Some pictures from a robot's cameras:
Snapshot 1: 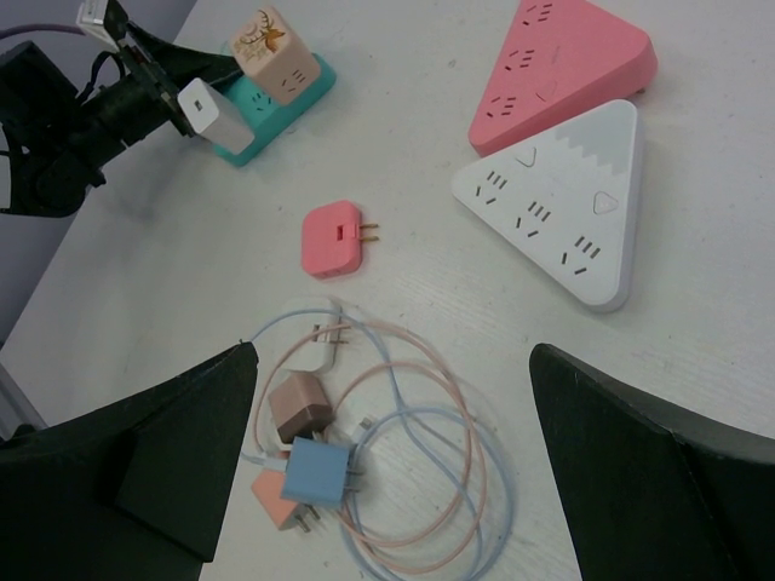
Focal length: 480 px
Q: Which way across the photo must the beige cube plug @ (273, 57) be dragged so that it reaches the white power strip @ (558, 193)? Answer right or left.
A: Right
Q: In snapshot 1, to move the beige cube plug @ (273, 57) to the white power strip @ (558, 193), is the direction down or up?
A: Down
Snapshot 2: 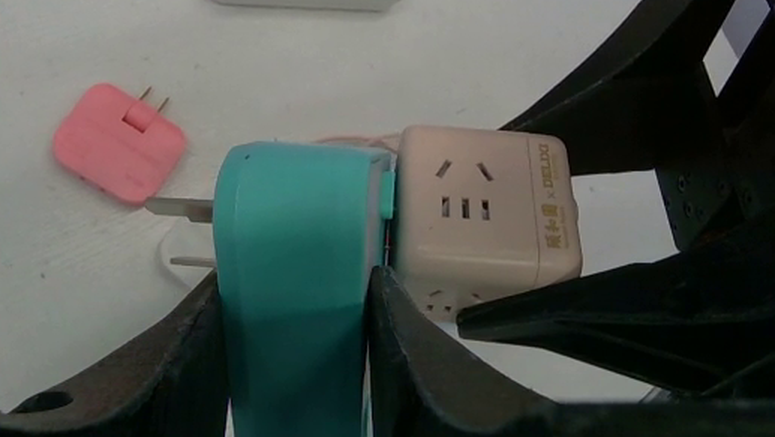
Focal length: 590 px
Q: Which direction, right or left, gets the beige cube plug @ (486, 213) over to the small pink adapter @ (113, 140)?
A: Left
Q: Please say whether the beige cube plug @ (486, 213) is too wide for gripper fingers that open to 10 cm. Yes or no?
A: No
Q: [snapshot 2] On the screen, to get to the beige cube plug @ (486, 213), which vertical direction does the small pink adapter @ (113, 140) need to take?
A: Down
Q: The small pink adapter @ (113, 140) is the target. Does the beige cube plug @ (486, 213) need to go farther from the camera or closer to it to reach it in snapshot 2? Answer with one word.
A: Farther
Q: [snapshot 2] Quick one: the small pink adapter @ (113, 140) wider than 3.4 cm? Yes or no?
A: Yes
